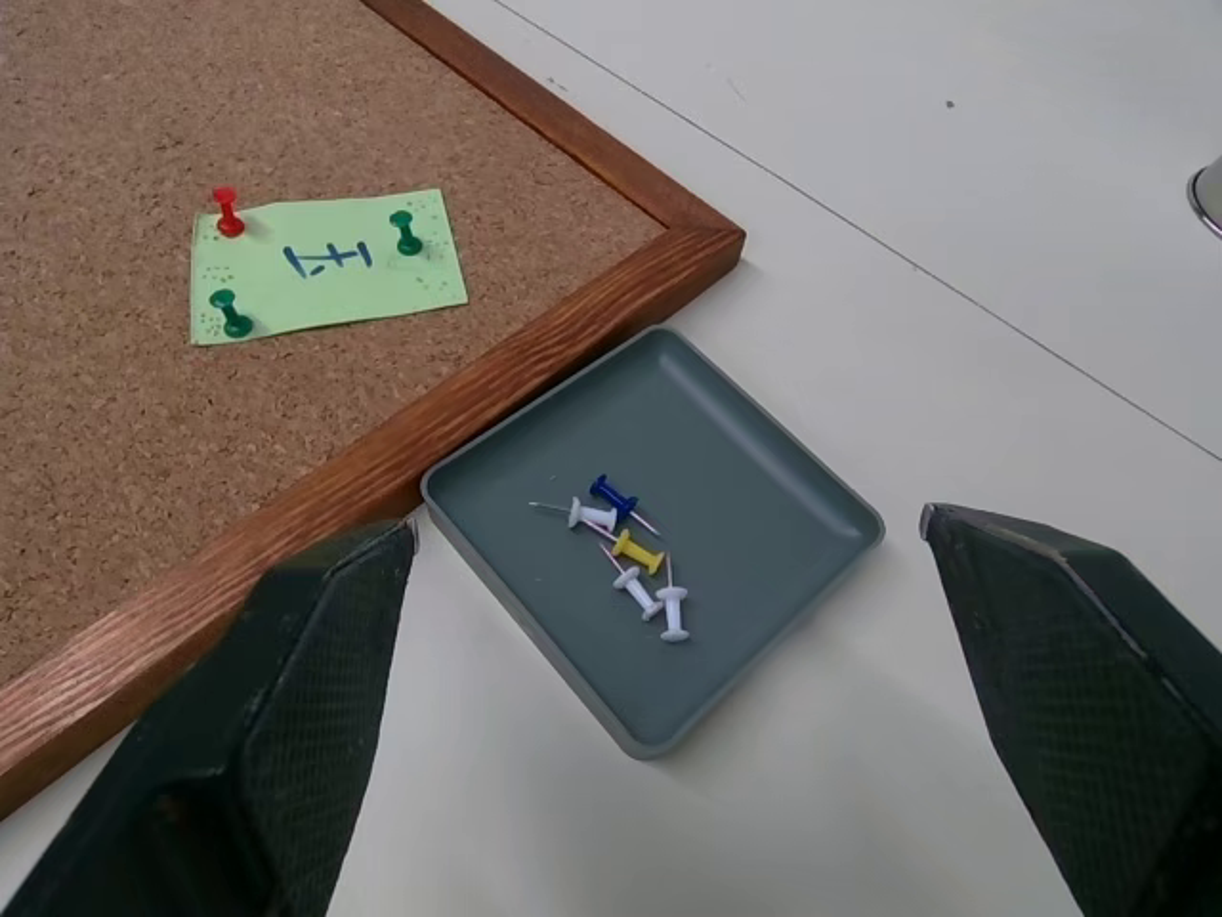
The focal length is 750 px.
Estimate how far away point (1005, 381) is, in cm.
26.2
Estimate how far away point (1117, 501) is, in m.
0.24
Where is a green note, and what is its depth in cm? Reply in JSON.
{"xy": [327, 262], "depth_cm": 22.6}
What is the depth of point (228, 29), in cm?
27.7
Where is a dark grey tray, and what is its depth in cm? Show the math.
Position in the image: (764, 478)
Edges: (526, 407), (768, 649)
Span in the image = √((768 − 526)² + (649 − 407)²) = 342 px
Physical span ≈ 9.1 cm
Distance = focal length × physical span / span in the image = 750 × 9.1 / 342 = 20.0 cm
